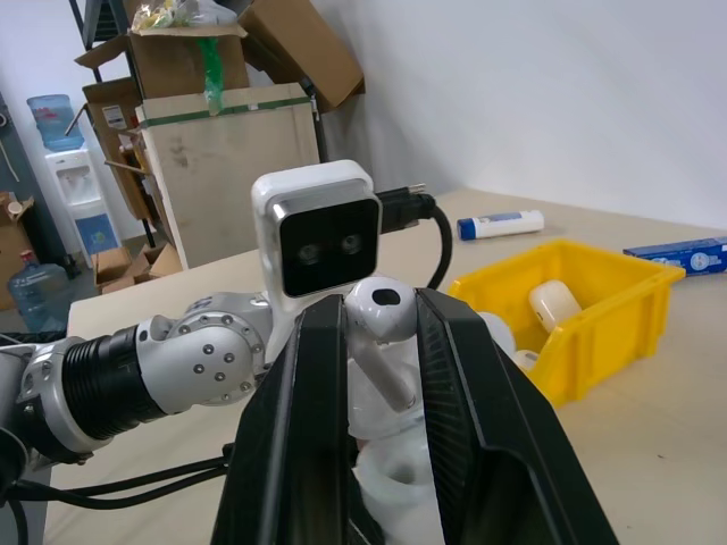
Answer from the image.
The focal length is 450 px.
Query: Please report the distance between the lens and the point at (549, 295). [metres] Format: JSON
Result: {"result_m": 0.45}
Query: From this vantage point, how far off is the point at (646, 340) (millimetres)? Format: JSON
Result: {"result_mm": 381}
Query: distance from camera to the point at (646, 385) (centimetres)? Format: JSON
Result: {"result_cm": 37}
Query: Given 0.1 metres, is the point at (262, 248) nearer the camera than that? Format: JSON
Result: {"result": false}
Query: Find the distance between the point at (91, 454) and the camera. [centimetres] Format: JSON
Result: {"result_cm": 26}
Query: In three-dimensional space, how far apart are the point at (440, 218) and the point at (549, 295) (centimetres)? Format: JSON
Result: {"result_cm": 27}
